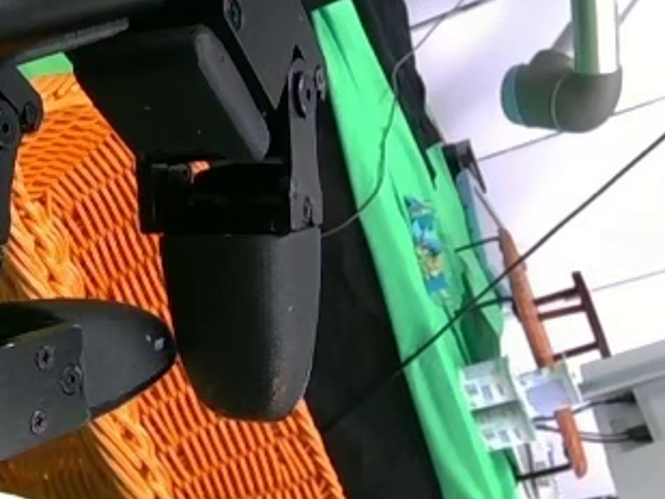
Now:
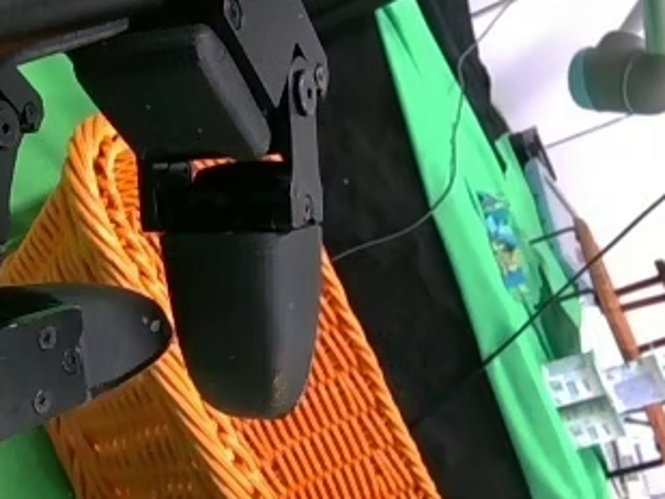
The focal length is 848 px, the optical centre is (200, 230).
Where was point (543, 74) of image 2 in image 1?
[477, 88]
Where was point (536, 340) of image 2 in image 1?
[455, 344]
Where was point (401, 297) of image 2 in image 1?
[325, 297]
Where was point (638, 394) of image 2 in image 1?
[548, 400]
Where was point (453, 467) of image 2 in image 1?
[368, 465]
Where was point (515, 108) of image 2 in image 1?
[449, 120]
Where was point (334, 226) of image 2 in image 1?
hidden
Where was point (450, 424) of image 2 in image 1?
[368, 424]
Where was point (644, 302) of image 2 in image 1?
[560, 312]
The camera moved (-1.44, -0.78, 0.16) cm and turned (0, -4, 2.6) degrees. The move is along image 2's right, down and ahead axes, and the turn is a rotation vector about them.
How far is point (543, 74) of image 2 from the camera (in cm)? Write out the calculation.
Match in image 1: (477, 88)
Lens distortion: small
With the camera's turn undone = (477, 88) rotated by (0, 4, -2.6) degrees = (537, 70)
Disparity in x = 537 - 543 = -6 px, too small to triangulate
Depth ≈ 185.5 cm
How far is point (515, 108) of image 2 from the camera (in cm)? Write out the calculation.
Match in image 1: (449, 120)
Lens distortion: small
With the camera's turn undone = (449, 120) rotated by (0, 4, -2.6) degrees = (509, 105)
Disparity in x = 509 - 515 = -6 px, too small to triangulate
Depth ≈ 189.7 cm
